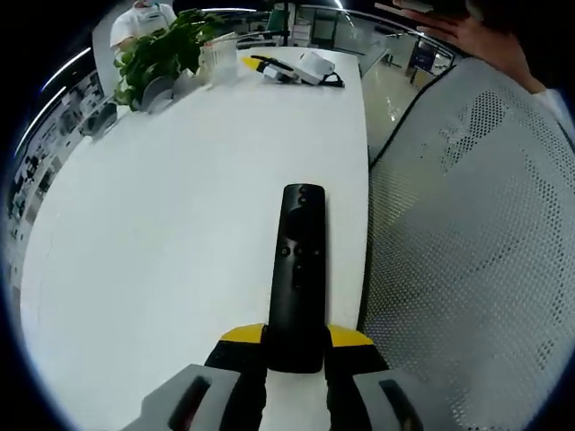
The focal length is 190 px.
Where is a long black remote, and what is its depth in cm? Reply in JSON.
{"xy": [294, 336], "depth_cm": 9.8}
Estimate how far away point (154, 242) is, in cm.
14.8
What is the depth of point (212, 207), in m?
0.169
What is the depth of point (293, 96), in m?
0.296
